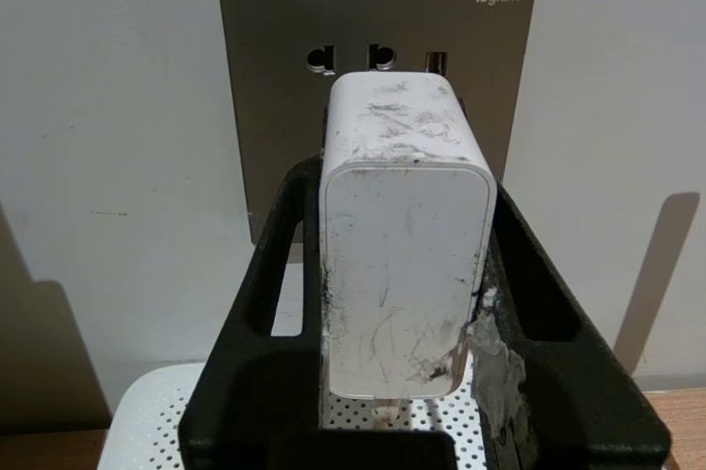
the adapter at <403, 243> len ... 7.1 cm
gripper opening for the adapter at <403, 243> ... 3.0 cm
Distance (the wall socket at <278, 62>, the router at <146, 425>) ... 15.0 cm
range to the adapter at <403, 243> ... 9.5 cm
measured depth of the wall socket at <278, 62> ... 15.6 cm
